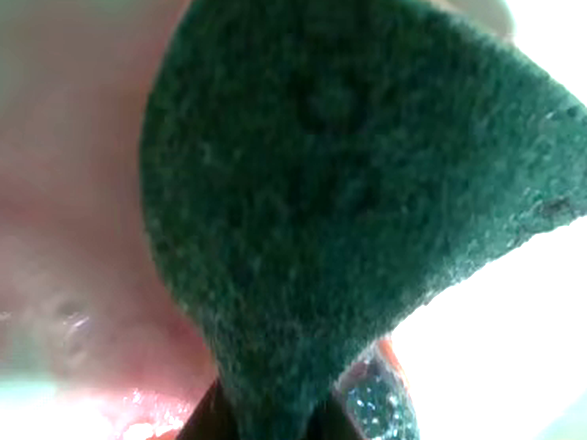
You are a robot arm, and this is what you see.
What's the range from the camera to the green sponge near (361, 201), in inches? The depth is 3 inches.
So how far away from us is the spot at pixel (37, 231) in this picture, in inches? The spot at pixel (37, 231) sits about 3 inches away.
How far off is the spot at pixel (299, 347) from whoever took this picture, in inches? 3 inches from the camera.
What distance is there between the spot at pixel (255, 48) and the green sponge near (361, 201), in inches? Around 1 inch.
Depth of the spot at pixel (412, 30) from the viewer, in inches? I'd estimate 3 inches.
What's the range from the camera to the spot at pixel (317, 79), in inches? About 3 inches.
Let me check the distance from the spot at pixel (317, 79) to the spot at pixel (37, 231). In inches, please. They're about 2 inches apart.
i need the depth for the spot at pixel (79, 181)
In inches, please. I'd say 3 inches.
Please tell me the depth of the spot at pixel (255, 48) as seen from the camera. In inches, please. Roughly 3 inches.
